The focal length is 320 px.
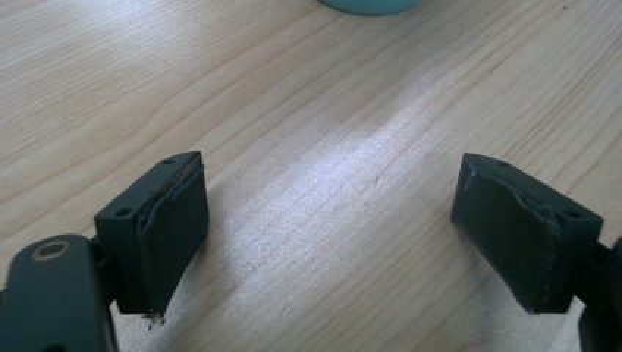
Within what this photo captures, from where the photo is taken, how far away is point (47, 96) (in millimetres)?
121

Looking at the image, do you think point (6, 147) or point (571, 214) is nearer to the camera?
point (571, 214)

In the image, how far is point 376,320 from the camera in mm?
90

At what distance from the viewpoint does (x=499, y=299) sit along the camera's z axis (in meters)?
0.093

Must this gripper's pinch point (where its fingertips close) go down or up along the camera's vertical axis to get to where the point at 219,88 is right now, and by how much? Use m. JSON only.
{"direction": "up", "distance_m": 0.029}

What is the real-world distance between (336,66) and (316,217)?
0.064 m

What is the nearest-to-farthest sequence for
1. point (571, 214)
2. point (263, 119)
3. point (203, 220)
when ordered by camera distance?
1. point (571, 214)
2. point (203, 220)
3. point (263, 119)

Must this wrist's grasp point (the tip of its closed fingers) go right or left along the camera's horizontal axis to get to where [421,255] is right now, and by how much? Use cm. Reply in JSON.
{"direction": "right", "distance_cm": 2.9}

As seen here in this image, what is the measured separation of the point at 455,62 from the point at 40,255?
5.78 inches

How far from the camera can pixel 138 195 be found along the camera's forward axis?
69mm

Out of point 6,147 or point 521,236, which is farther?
point 6,147

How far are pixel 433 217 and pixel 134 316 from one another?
0.095m

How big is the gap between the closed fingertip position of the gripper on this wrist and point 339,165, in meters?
0.006

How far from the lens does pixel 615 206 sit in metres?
0.106

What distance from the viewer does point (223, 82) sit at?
0.125 meters

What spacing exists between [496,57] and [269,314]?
5.27 inches

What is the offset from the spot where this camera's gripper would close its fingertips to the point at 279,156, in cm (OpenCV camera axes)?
(-1.6, -0.2, 0.4)

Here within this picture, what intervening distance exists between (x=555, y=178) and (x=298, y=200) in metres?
0.090

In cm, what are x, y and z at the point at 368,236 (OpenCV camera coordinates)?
(1.8, 1.9, 10.0)

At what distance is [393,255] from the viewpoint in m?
0.098

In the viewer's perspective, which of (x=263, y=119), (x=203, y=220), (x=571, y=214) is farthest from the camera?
(x=263, y=119)

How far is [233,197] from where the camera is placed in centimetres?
10.5

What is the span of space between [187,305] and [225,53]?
9.7 centimetres

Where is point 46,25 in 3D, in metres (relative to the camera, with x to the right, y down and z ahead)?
(-0.114, -0.065, 0.136)

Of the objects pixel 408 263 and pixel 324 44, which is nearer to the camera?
pixel 408 263

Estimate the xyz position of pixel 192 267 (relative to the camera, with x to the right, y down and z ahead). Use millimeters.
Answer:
(-36, 28, 96)

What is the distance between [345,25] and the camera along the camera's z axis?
0.458 ft
